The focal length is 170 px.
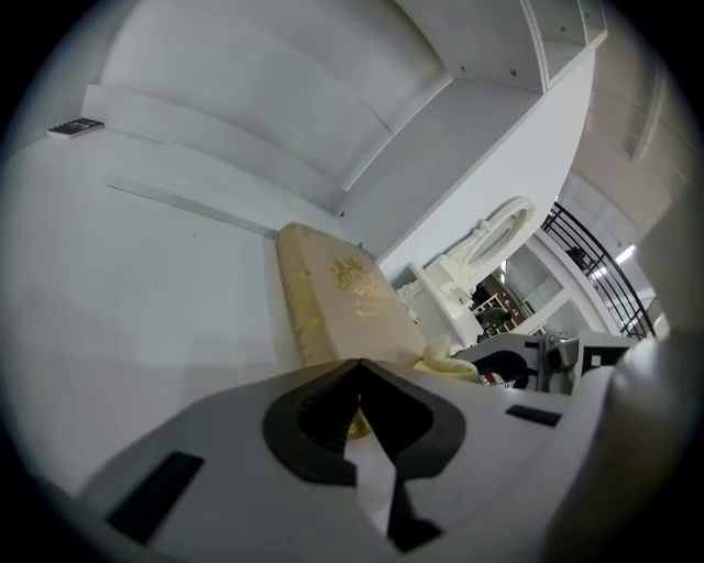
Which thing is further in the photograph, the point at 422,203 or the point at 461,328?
the point at 461,328

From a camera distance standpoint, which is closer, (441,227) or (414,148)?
(414,148)

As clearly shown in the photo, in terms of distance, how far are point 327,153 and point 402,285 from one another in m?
0.740

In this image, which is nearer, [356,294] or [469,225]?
[356,294]

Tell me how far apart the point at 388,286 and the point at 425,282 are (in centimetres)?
58.6

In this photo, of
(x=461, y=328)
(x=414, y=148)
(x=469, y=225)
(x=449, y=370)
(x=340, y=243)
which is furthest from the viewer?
(x=469, y=225)

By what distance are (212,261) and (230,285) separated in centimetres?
3.2

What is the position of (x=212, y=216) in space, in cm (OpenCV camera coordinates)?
(-16.9, -7.7, 15.5)

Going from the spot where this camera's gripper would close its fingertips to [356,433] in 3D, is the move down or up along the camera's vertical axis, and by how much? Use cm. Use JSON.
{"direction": "down", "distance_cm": 6.5}

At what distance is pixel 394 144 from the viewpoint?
1.072 feet

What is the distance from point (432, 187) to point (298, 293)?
0.859ft

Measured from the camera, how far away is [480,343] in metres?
0.157

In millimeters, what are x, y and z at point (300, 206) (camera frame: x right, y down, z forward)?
(-112, -153, 317)

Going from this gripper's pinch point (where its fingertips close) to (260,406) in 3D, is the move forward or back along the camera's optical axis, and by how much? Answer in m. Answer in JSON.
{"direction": "back", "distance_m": 0.059}

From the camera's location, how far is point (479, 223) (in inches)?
30.11

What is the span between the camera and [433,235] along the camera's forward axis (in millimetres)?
724

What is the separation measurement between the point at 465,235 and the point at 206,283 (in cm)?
105.2

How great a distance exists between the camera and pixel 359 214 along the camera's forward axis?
0.364m

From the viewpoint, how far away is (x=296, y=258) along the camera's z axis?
168 mm

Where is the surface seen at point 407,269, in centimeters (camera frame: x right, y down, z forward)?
(27.7, -5.4, 85.2)

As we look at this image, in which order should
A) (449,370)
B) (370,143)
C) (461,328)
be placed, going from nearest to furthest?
(449,370) → (370,143) → (461,328)

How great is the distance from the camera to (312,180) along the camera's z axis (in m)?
0.347

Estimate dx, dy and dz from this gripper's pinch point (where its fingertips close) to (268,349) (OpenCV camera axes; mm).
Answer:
(-78, 3, 11)

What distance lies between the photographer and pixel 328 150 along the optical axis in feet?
1.069

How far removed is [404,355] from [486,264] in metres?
1.431

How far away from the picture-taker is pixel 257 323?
128mm

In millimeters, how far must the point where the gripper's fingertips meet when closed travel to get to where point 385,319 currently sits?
82
